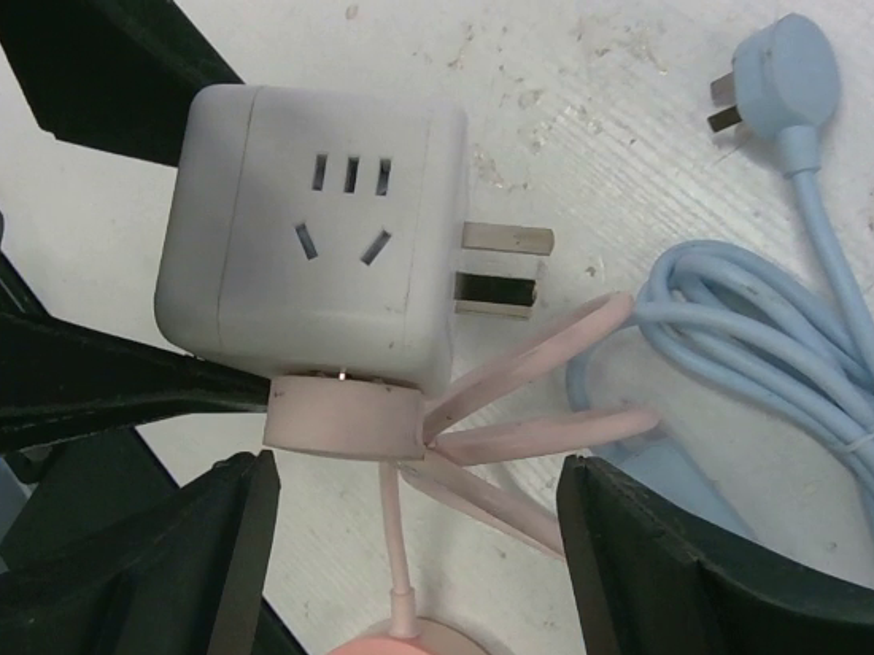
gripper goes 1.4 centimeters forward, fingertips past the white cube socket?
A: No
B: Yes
A
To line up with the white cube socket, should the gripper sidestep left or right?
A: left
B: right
A
